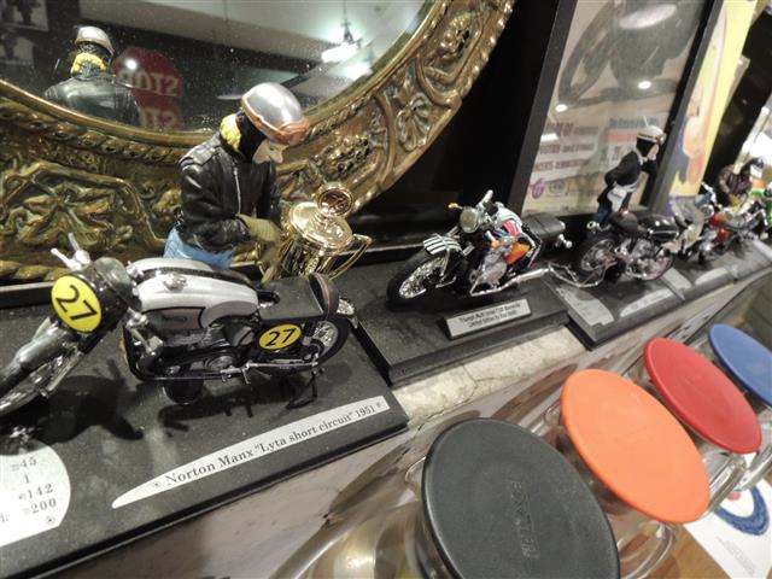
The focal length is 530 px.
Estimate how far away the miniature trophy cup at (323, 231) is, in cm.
31.6
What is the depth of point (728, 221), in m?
0.663
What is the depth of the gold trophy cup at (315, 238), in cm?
31.6
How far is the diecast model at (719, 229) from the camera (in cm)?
69.6
